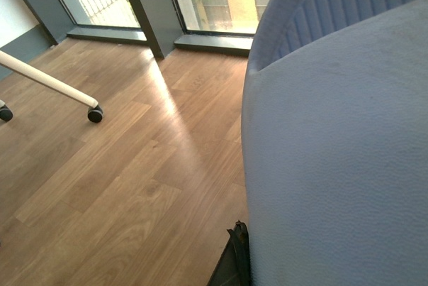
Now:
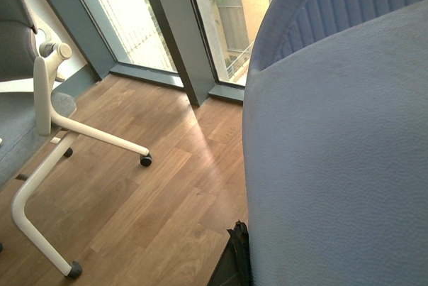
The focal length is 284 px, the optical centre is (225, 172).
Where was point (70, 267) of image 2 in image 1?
hidden
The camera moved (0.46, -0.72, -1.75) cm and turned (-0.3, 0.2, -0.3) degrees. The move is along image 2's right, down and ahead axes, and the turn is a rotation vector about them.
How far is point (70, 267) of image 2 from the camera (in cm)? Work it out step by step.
Same point in image 1: hidden, so can't triangulate
Depth ≈ 88.3 cm
